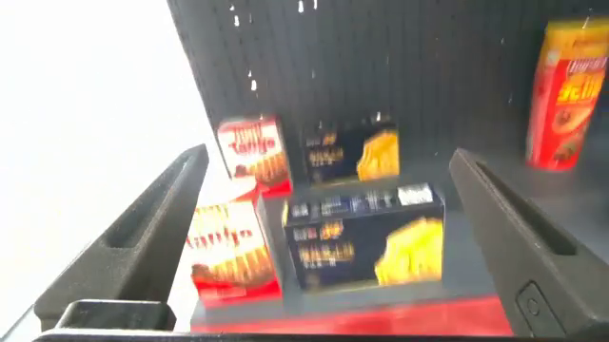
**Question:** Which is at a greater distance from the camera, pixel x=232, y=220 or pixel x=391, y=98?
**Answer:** Pixel x=391, y=98.

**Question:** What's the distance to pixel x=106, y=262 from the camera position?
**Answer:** 6.8 cm.

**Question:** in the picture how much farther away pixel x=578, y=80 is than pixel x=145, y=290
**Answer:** 34.4 cm.

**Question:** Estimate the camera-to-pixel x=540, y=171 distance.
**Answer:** 49.3 cm.

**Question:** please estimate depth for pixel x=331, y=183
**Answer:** 56.0 cm.

